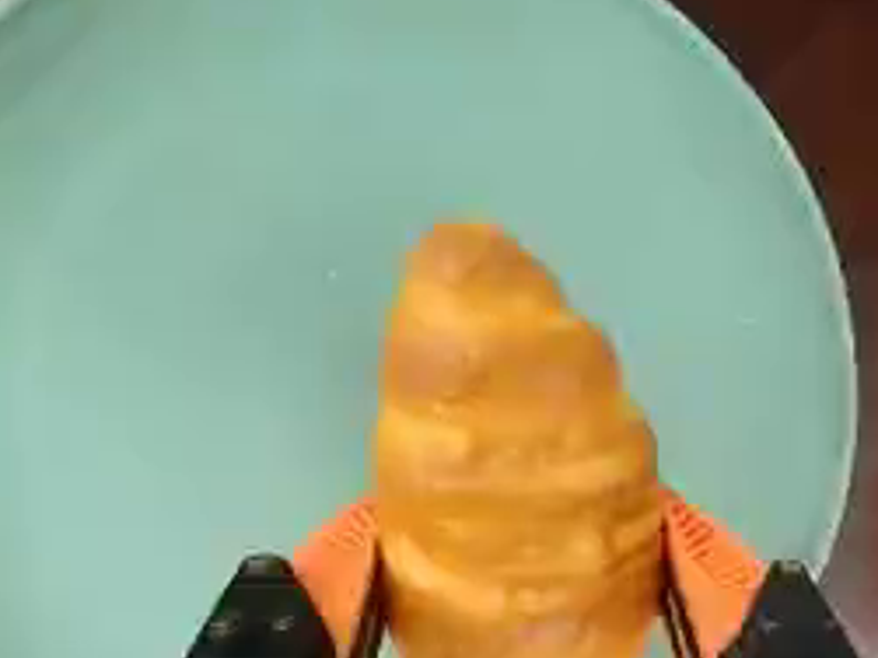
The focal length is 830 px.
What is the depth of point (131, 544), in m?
0.22
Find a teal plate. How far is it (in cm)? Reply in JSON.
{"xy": [127, 225], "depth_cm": 20.3}
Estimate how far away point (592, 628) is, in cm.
16.2
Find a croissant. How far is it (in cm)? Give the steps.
Position in the image: (515, 488)
Endpoints: (381, 527), (660, 507)
Size in pixels = sqrt((660 - 381)^2 + (527 - 507)^2) = 280 px
Real size ≈ 5.5 cm
Distance = focal length * real size / size in pixels = 830 * 5.5 / 280 = 16.3 cm
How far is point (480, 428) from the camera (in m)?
0.15
